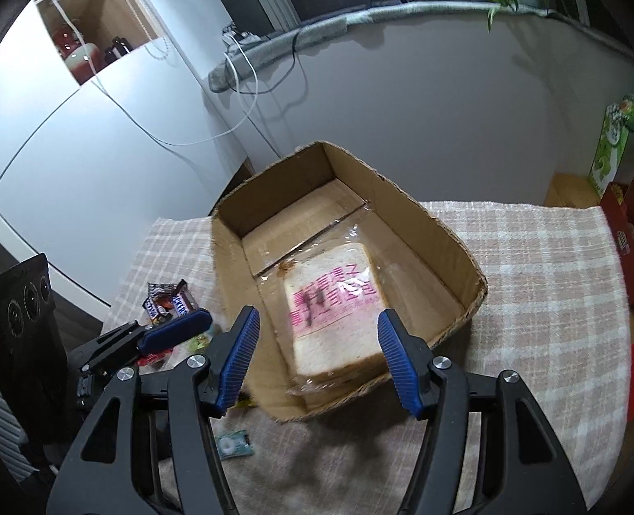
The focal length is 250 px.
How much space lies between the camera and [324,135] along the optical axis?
2.081ft

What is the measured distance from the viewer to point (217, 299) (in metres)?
0.294

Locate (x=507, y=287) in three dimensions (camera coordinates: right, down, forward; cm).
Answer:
(16.6, 2.8, 17.4)

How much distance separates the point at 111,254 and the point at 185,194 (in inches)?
10.23

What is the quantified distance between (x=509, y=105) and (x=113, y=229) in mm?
929

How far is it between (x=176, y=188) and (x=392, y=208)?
0.565 m

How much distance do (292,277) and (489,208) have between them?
0.709 ft

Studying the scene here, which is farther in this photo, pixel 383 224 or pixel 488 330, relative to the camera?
pixel 383 224

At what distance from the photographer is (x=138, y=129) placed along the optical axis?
16.87 inches

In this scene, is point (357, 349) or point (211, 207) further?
point (211, 207)

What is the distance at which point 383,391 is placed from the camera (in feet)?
0.570

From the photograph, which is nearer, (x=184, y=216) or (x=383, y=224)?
(x=383, y=224)

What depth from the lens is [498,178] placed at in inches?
21.19

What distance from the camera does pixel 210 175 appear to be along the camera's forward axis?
0.661 meters

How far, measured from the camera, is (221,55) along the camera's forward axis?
0.577m

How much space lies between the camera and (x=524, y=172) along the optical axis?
0.485 m

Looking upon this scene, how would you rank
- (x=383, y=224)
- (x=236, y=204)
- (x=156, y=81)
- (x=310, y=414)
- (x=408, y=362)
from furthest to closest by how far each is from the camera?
1. (x=156, y=81)
2. (x=236, y=204)
3. (x=383, y=224)
4. (x=310, y=414)
5. (x=408, y=362)

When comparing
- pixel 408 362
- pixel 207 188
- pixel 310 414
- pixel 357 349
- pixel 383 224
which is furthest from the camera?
pixel 207 188

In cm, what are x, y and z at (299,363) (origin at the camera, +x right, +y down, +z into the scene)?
(-1.3, 7.9, 17.5)

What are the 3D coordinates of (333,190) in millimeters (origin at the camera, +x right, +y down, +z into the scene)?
(21, -85, 313)

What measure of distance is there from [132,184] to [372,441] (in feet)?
2.072

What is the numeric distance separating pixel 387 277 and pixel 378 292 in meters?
0.047

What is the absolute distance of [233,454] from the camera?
6.80 inches
